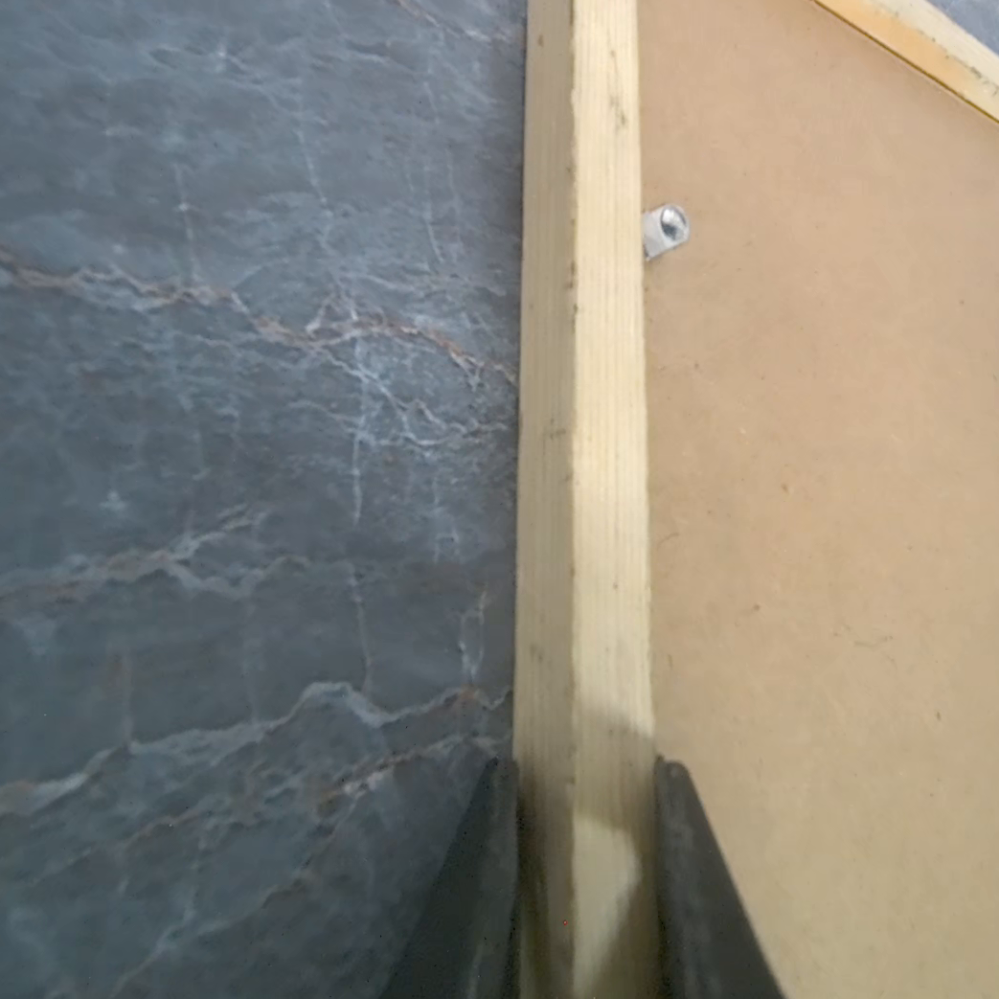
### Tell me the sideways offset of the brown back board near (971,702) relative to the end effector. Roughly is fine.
Maybe 0.09 m right.

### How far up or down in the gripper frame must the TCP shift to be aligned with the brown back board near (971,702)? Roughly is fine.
Move 0.03 m down.

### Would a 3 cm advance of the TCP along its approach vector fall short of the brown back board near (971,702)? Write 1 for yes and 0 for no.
1

